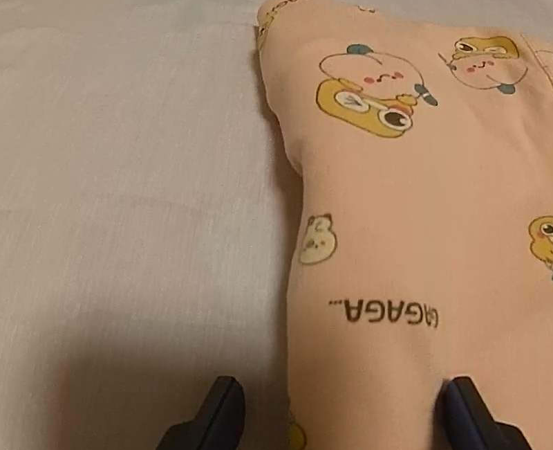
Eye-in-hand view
pixel (390, 93) camera depth - 143 millimetres
distance to pixel (130, 7) minus distance to pixel (222, 109) - 34 millimetres
d_depth(pixel (215, 79), pixel (294, 73)) - 23 millimetres
nearer of pixel (233, 92) and pixel (351, 320) - Pixel (351, 320)
